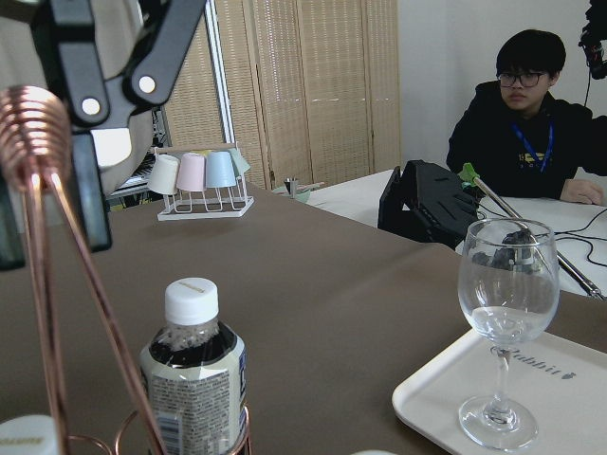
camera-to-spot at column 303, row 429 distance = 0.435 m.
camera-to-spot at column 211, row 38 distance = 1.284 m.
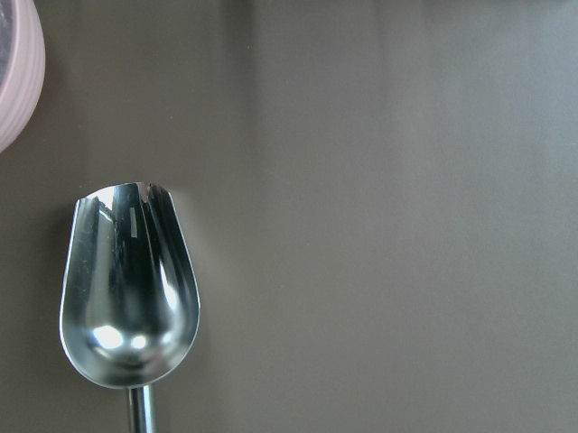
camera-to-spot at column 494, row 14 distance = 0.343 m.
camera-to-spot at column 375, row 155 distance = 0.338 m.
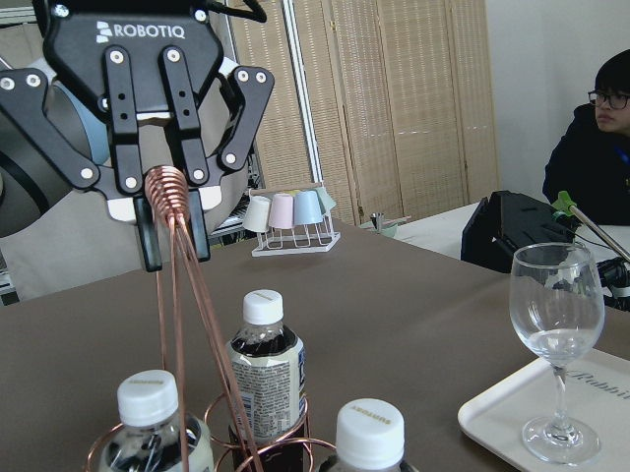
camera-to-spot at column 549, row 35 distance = 2.646 m.
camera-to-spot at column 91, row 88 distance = 0.207 m.
